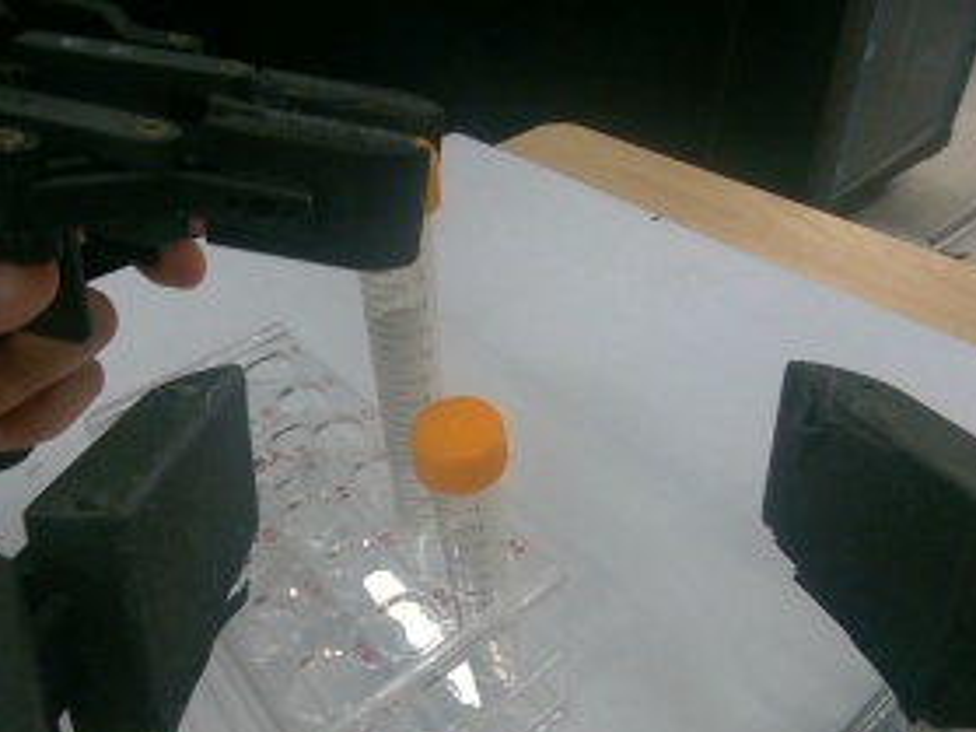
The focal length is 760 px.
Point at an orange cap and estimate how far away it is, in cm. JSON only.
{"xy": [460, 450], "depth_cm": 15.9}
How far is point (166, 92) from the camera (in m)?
0.161
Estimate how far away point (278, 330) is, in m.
0.286
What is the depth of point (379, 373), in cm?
17.8
